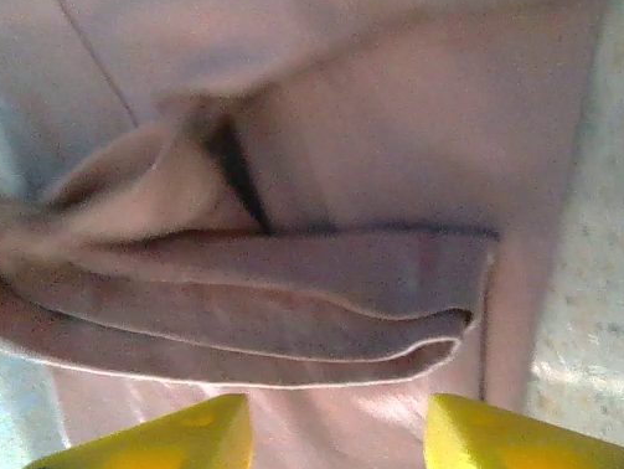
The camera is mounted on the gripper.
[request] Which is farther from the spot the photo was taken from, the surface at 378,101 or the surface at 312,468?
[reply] surface at 312,468
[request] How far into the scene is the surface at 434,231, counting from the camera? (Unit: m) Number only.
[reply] 0.129
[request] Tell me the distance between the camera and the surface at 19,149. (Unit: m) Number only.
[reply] 0.229
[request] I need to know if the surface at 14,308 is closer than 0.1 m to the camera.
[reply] no
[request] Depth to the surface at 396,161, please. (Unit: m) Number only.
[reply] 0.127
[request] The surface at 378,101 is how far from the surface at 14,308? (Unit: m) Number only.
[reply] 0.153
